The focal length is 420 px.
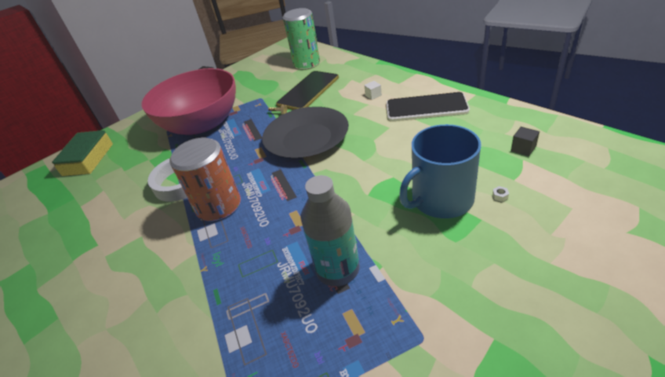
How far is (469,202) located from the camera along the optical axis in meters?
0.572

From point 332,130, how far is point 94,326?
479 mm

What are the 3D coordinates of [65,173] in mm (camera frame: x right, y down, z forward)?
(-508, -29, 792)

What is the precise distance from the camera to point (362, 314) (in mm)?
488

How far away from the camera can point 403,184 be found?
21.13 inches

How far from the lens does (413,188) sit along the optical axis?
0.591 m

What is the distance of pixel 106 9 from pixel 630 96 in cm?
252.2

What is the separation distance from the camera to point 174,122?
2.517 feet

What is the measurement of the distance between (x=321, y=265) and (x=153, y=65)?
1.481 meters

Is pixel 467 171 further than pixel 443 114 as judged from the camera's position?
No

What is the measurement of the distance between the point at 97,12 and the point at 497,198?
150.8 cm

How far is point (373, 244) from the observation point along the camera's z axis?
56.4 centimetres

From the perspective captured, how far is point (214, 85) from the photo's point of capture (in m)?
0.902

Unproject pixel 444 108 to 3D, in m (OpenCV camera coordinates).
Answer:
(0.206, -0.147, 0.766)

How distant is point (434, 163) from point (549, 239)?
177 mm

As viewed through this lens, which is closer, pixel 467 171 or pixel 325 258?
pixel 325 258

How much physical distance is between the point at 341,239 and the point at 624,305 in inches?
12.39

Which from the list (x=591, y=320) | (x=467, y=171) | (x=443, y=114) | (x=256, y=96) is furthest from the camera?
(x=256, y=96)

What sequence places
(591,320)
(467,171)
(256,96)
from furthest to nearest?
(256,96), (467,171), (591,320)

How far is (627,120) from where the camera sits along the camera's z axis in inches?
82.23

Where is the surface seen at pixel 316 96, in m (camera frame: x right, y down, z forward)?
(-0.034, -0.193, 0.872)

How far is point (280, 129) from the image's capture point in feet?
2.587

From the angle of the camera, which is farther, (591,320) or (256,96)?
(256,96)
